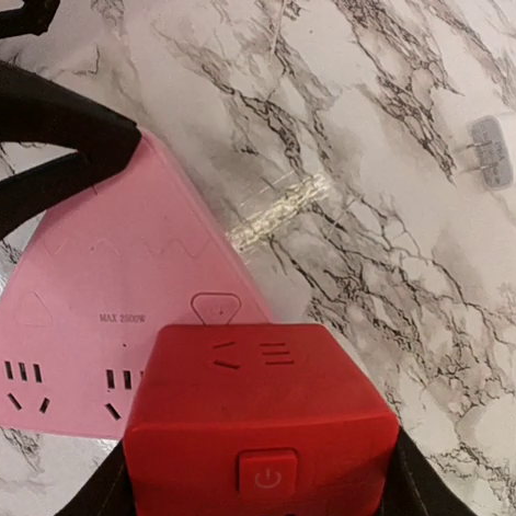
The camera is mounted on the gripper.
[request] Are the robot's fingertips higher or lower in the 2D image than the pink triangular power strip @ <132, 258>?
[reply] Lower
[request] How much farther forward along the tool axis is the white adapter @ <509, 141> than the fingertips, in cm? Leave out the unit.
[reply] 11.2
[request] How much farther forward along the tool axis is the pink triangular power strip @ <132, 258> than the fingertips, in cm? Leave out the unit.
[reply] 4.5
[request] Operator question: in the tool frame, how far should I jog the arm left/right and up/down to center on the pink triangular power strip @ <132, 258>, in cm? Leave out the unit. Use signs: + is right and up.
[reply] [-3.8, 3.6]
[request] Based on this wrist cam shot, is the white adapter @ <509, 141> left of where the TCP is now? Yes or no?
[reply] No
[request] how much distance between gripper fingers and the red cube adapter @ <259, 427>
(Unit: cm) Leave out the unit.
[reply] 3.3
